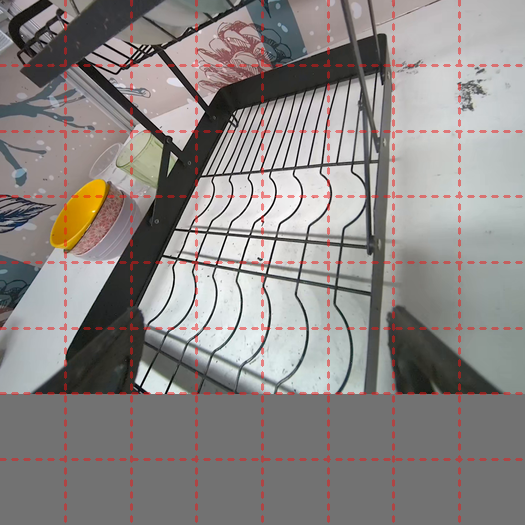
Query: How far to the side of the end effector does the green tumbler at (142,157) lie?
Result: left by 20.5 centimetres
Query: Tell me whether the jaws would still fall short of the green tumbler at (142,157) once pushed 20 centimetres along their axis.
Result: yes
